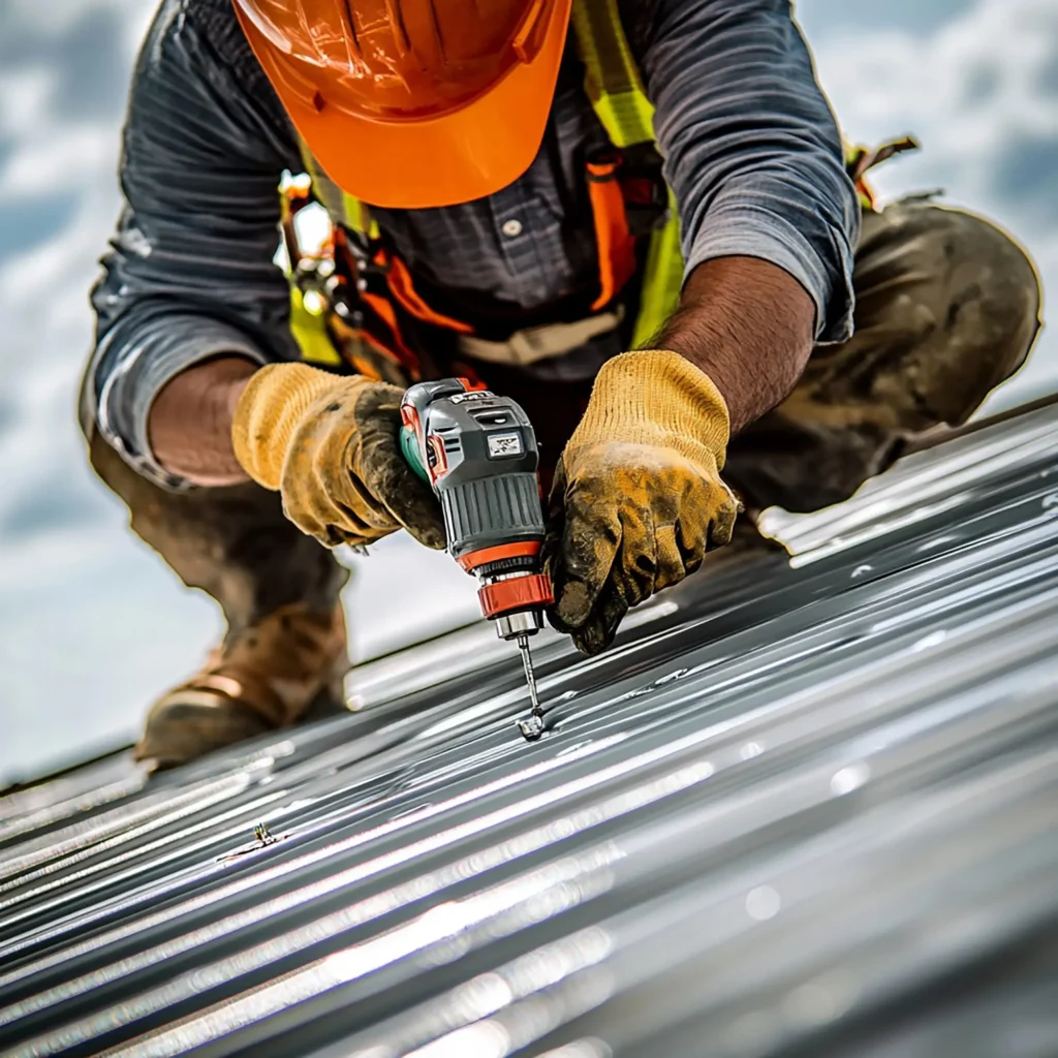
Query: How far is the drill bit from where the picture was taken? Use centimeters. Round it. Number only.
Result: 107
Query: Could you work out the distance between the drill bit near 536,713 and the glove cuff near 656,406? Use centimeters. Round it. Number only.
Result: 23
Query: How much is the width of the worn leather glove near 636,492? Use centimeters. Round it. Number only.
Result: 12
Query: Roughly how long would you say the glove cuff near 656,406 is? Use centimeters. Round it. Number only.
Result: 10
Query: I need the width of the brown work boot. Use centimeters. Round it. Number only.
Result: 10
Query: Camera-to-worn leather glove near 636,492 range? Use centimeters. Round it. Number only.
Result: 108
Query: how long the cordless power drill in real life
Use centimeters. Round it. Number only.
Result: 23
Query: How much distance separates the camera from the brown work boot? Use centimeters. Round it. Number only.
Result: 175
